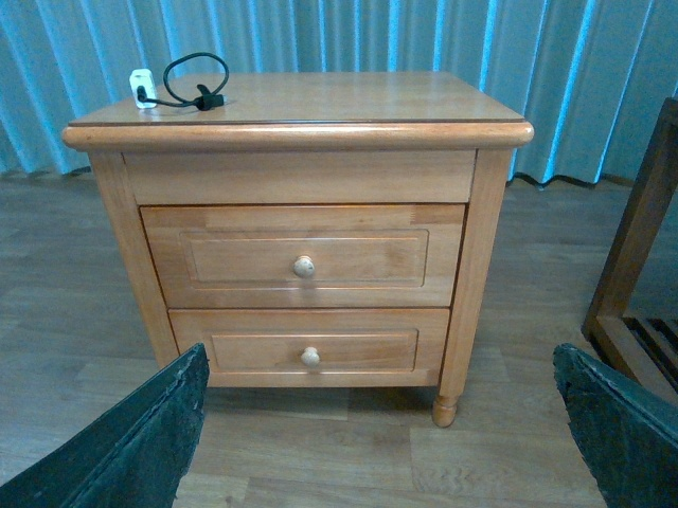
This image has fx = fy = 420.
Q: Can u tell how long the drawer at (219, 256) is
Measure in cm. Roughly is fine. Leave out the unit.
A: 37
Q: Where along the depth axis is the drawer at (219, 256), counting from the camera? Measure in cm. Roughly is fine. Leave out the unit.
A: 51
